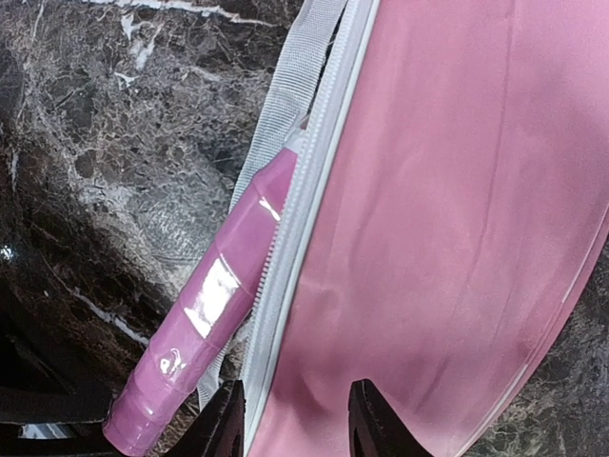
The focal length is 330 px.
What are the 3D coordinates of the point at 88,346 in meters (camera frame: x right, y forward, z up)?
(-0.123, 0.159, -0.069)

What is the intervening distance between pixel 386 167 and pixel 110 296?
0.491 ft

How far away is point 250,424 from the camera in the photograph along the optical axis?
0.408 ft

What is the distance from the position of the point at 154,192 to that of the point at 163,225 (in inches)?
0.63

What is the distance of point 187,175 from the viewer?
141 millimetres

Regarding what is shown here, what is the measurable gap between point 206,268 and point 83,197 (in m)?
0.098

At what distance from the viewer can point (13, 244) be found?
0.166 m

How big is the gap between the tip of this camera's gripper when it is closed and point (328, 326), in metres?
0.035

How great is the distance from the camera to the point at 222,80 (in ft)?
0.445

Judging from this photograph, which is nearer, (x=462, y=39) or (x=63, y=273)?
(x=462, y=39)

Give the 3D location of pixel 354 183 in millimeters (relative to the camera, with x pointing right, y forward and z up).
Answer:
(21, 117, 17)

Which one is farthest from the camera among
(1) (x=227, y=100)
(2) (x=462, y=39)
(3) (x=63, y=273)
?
(3) (x=63, y=273)

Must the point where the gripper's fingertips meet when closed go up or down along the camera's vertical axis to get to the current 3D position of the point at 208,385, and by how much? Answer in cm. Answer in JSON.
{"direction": "down", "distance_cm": 2.5}

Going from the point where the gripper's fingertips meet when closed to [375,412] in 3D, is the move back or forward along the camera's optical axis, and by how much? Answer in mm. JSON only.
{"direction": "back", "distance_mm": 21}

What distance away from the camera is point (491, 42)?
0.341 ft

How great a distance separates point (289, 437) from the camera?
0.128 metres

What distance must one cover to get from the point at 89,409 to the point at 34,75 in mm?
210

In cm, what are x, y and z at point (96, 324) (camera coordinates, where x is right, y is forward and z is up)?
(-11.3, 15.6, -5.4)

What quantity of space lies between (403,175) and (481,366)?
0.088 m

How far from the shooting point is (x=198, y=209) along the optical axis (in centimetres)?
14.1

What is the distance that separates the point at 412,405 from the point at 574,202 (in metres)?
0.113

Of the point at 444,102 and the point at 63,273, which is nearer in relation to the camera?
the point at 444,102

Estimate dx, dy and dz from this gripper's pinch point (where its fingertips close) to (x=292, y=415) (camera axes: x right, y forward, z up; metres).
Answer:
(-0.002, 0.032, -0.029)

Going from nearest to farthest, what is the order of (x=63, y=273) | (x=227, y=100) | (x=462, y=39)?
1. (x=462, y=39)
2. (x=227, y=100)
3. (x=63, y=273)

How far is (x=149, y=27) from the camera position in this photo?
0.460 ft

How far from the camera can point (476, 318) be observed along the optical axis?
0.377 ft
